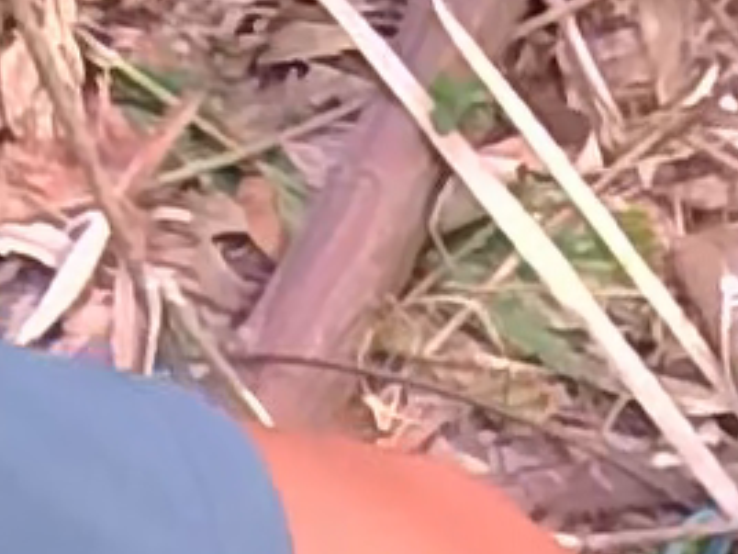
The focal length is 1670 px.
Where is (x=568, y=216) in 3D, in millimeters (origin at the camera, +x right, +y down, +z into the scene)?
(103, -31, 861)

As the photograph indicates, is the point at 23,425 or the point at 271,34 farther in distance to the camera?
the point at 271,34

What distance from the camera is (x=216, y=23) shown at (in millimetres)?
996

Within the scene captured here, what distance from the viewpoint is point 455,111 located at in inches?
33.02

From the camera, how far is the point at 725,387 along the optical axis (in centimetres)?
74.9

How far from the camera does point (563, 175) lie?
2.810 ft

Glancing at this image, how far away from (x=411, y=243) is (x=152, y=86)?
9.08 inches

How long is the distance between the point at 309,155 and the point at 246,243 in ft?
0.23

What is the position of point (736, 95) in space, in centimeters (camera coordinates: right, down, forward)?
(20.2, -10.0, 91.2)

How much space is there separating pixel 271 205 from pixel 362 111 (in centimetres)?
8.1

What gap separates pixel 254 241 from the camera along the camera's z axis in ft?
2.88

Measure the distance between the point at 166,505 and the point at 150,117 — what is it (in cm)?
68.7

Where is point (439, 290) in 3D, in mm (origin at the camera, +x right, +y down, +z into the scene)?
(35, 7, 825)

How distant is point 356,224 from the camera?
82.4cm

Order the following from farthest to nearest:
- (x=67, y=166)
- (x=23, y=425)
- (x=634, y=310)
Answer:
(x=67, y=166) → (x=634, y=310) → (x=23, y=425)

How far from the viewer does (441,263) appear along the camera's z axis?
32.79 inches

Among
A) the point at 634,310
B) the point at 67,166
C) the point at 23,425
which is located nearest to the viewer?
the point at 23,425

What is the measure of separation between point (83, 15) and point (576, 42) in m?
0.29

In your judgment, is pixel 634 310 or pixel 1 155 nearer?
pixel 634 310

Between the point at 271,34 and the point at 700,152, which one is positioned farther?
the point at 271,34

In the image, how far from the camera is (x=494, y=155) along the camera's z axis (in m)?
0.86

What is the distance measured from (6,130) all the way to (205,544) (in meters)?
0.70

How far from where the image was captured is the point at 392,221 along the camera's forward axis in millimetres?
811
